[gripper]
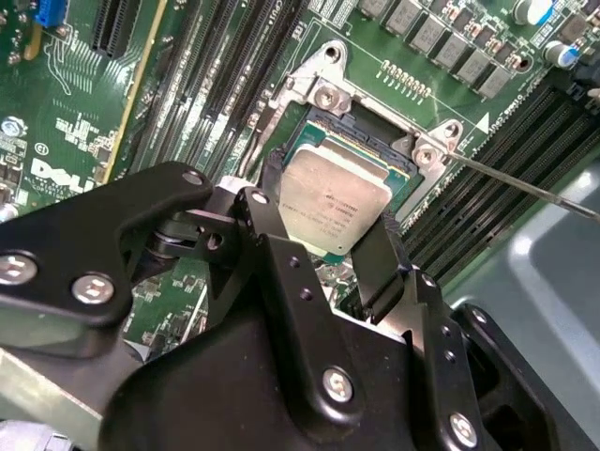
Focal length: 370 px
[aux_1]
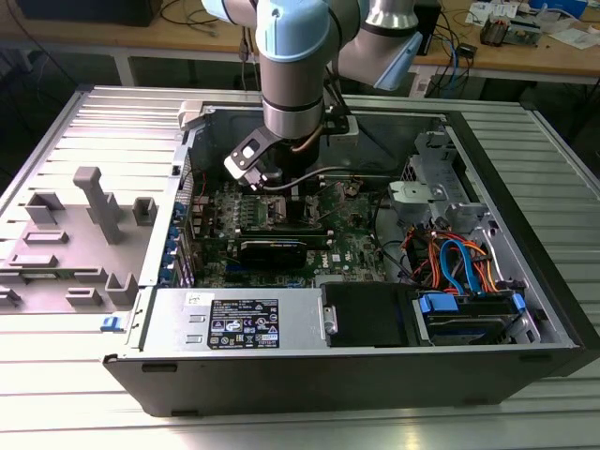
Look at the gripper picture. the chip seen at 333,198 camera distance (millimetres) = 144
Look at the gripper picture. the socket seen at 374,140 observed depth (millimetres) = 145
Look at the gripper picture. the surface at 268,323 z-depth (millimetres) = 76
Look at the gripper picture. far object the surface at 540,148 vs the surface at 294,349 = surface at 540,148
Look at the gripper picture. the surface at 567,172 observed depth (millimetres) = 158
